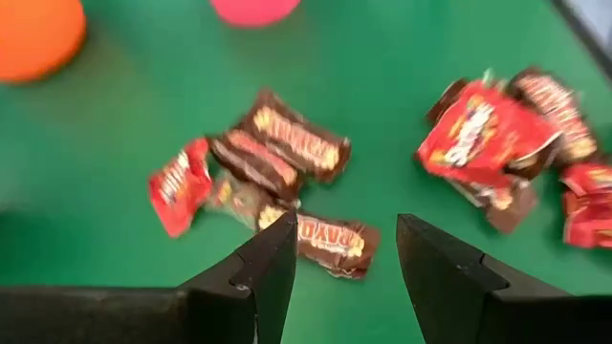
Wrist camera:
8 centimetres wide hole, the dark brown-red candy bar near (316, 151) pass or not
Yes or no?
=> Yes
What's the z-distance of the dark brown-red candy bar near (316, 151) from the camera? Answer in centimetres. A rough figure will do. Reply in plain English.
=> Along the camera's viewing axis, the dark brown-red candy bar near (316, 151) is 25 centimetres out.
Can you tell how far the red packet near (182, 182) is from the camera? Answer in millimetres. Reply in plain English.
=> Seen from the camera, the red packet near (182, 182) lies at a depth of 253 millimetres.
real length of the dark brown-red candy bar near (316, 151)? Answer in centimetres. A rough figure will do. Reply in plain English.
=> At full length, the dark brown-red candy bar near (316, 151) measures close to 9 centimetres.
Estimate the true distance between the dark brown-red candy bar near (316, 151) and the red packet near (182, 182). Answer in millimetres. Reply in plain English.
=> Taking depth into account, the dark brown-red candy bar near (316, 151) and the red packet near (182, 182) are 113 millimetres apart.
